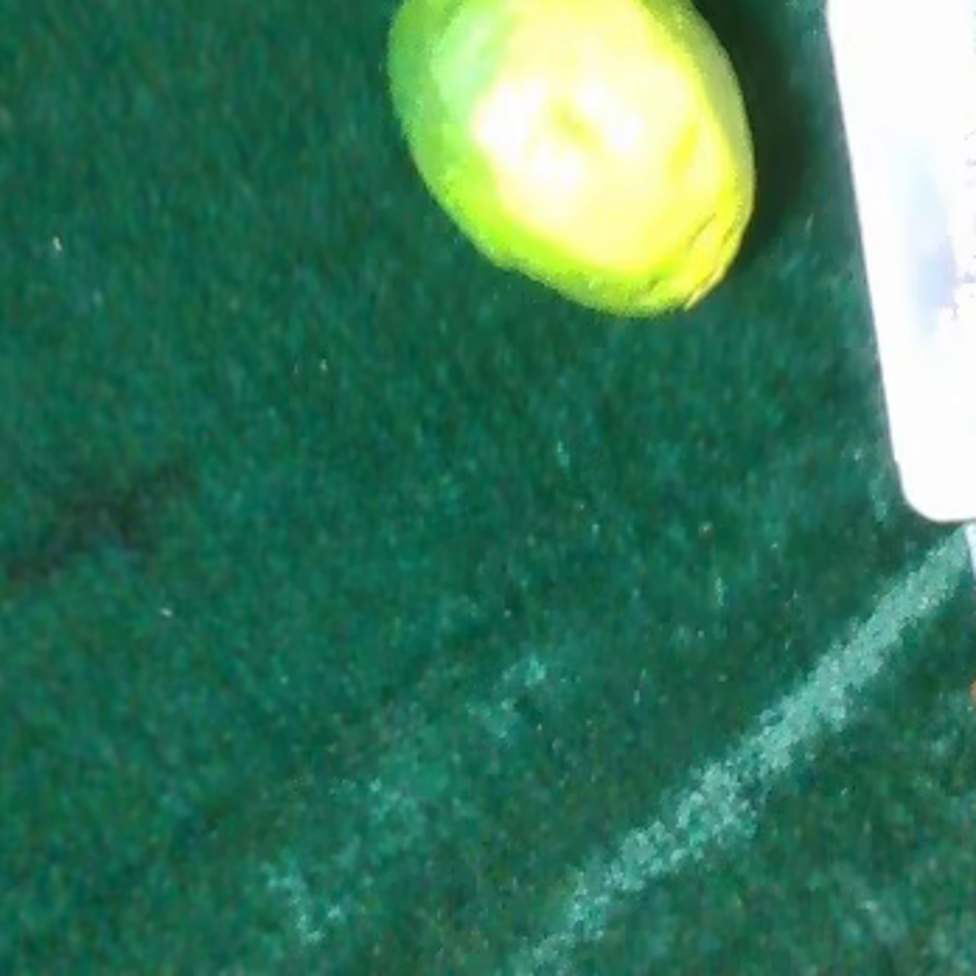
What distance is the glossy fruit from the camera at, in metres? Estimated at 0.31 metres.
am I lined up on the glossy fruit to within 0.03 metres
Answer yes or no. Yes.
